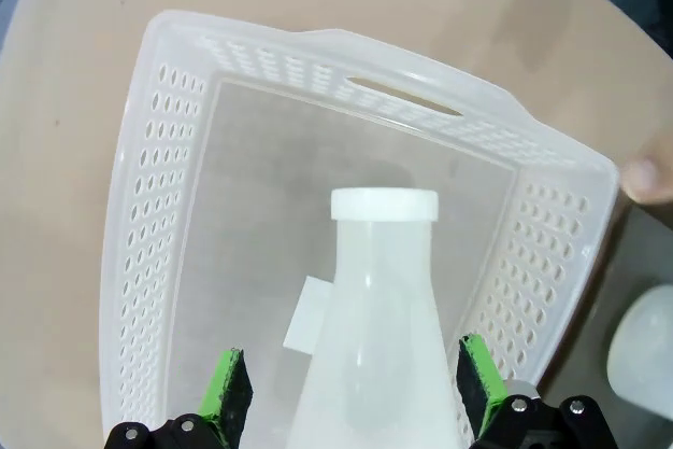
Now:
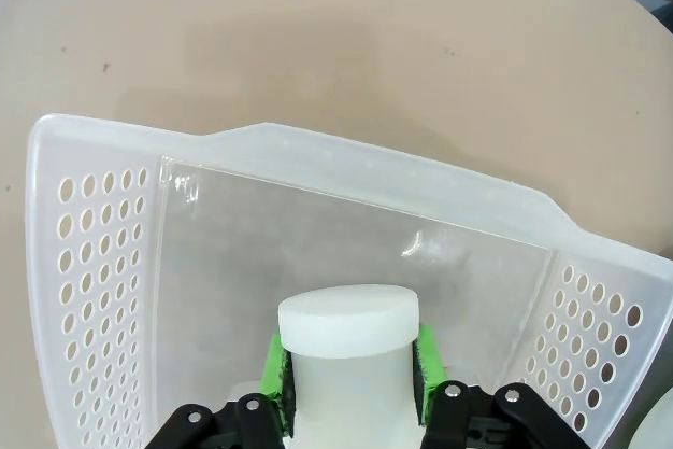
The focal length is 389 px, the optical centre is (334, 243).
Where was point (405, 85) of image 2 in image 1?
[404, 36]
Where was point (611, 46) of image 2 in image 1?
[559, 11]
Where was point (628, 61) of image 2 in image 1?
[574, 22]
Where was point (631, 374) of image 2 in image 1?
[592, 232]
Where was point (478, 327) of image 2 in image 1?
[467, 224]
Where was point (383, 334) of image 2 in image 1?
[402, 198]
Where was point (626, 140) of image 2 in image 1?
[574, 81]
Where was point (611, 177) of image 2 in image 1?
[563, 108]
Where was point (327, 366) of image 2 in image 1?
[362, 224]
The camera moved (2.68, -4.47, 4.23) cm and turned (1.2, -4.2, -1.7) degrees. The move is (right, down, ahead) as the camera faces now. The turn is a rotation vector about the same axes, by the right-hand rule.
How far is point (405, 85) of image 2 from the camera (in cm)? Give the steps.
Same point in image 1: (404, 36)
Lens distortion: too large to triangulate
Depth by eye ≈ 15.2 cm
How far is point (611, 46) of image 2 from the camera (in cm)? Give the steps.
Same point in image 1: (559, 11)
Lens distortion: too large to triangulate
Depth by eye ≈ 14.2 cm
